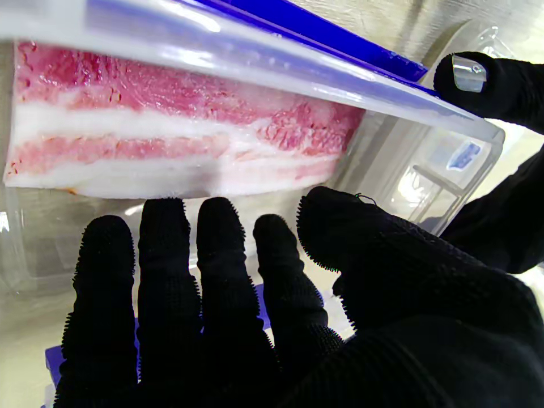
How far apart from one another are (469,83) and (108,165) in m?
0.13

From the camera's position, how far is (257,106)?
13.0cm

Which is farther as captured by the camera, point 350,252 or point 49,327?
point 49,327

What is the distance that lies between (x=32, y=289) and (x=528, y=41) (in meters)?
0.36

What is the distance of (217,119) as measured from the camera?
12.4cm

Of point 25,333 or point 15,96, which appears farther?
point 25,333

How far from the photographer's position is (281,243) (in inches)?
4.73

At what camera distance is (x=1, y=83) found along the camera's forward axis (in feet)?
0.28

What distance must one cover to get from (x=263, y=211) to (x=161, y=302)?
0.10m

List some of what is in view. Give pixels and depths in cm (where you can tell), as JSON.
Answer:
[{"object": "clear container", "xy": [421, 169]}, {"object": "bacon slab", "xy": [167, 147], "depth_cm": 11.9}]

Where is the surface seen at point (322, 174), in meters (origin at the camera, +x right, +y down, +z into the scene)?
(0.029, -0.017, 0.181)

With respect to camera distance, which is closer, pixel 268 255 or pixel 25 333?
pixel 268 255

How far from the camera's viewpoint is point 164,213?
105 mm

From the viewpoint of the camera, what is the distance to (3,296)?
0.13m

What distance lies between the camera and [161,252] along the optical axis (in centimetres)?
9.6

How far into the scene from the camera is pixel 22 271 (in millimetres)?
124

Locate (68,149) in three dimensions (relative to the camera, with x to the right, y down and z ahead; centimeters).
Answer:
(-6.7, -1.8, 10.0)

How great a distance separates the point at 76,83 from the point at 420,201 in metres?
0.17
